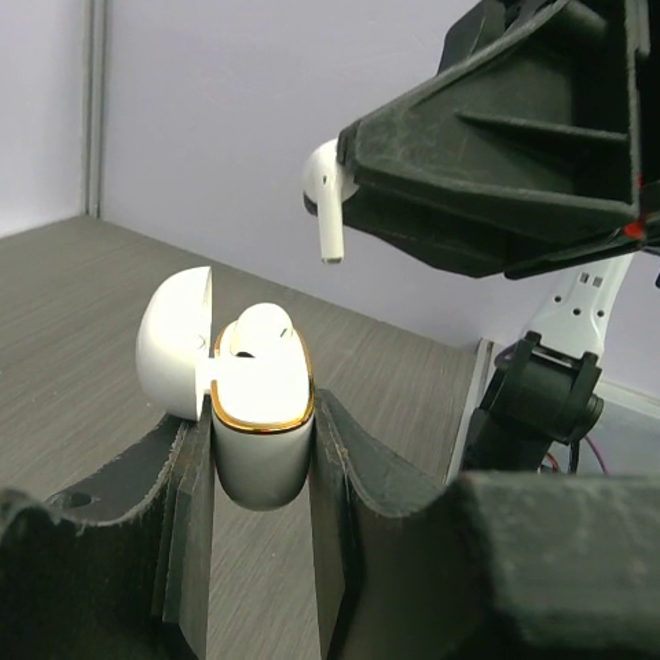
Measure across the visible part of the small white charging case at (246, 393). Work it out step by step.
True span ≈ 5.1 cm
Opposite edges: (160, 287), (307, 468)
Apparent span = √((307 − 160)² + (468 − 287)²) = 233 px
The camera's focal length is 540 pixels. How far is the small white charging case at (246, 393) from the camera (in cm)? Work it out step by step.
Distance from the camera = focal length × true span / apparent span = 540 × 5.1 / 233 = 11.8 cm
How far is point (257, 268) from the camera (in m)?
0.899
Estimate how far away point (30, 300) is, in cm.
66.9
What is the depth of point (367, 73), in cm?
71.9
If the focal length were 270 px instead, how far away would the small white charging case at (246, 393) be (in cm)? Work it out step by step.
Distance from the camera = focal length × true span / apparent span = 270 × 5.1 / 233 = 5.9 cm
